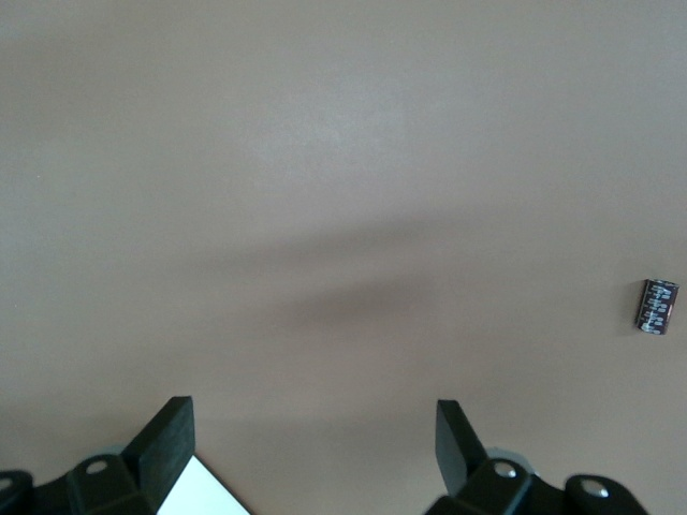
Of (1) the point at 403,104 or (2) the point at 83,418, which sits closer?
(1) the point at 403,104

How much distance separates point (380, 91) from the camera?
462 mm

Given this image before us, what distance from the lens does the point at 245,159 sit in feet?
1.563

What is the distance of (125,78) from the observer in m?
0.460

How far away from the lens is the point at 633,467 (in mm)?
552

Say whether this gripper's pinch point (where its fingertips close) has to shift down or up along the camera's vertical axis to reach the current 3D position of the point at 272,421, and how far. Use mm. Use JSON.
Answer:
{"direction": "down", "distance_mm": 152}

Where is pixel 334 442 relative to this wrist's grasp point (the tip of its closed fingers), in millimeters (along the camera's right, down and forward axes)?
(-5, 182, 382)

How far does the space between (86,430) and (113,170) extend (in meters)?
0.345

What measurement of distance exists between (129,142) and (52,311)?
0.235 m

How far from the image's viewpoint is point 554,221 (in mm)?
488

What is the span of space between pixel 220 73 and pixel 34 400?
1.572 ft

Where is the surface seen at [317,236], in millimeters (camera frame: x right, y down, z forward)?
(-34, -27, 493)

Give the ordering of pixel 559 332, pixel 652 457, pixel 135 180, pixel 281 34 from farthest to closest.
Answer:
pixel 652 457
pixel 559 332
pixel 135 180
pixel 281 34

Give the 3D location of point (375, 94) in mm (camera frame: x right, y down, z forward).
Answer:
(32, -183, 462)

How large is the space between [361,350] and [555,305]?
0.246 metres

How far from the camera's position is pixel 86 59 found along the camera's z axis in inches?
17.96

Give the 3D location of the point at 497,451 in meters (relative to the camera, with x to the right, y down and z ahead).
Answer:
(0.201, 0.255, 0.548)

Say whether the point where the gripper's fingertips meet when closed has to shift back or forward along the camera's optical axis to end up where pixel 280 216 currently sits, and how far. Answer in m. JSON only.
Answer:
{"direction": "forward", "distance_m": 0.325}

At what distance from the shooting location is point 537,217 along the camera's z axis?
1.600 ft

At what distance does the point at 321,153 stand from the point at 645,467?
23.28 inches

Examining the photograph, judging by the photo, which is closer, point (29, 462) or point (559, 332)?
point (559, 332)

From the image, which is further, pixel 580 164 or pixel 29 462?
pixel 29 462

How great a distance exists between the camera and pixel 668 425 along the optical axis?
0.539 meters

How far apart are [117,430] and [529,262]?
570 mm

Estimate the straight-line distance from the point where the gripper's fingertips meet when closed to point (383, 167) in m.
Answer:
0.359

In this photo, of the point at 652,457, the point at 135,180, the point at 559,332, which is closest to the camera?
the point at 135,180

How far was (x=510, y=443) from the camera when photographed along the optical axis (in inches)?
21.47
